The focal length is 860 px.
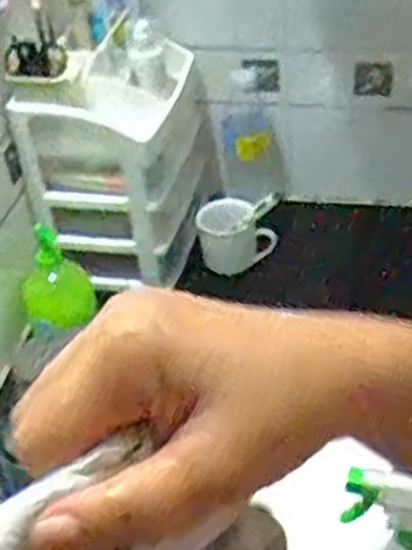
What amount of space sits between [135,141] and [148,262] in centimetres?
17.6

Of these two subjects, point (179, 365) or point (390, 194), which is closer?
point (179, 365)

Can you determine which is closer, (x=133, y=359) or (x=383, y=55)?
(x=133, y=359)

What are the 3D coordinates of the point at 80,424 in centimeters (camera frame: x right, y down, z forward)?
(-3.8, 4.6, 26.1)

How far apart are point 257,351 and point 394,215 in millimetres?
1066

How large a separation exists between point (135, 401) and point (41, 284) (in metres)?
0.787

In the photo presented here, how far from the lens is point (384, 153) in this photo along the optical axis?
49.23 inches

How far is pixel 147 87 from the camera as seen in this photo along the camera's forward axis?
1128 millimetres

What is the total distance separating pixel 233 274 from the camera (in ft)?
3.907

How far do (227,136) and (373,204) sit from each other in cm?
24.1

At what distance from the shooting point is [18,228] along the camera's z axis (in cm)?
109.0

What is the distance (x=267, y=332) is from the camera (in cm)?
27.7

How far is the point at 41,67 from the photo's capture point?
1040mm

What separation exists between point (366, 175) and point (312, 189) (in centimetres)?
8.4

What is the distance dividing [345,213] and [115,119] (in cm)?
42.0

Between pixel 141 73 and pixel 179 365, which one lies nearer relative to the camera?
pixel 179 365

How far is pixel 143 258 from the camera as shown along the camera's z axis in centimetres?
114.5

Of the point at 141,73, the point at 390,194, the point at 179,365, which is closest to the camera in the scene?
the point at 179,365

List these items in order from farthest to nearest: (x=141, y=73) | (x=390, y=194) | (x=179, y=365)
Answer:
(x=390, y=194), (x=141, y=73), (x=179, y=365)

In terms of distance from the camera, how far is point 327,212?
1325 millimetres

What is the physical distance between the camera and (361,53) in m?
1.218

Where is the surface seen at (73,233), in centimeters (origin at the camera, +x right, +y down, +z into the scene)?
(-17.1, -5.3, 113.0)

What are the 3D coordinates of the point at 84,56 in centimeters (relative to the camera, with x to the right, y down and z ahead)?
(-15.4, -27.6, 112.9)
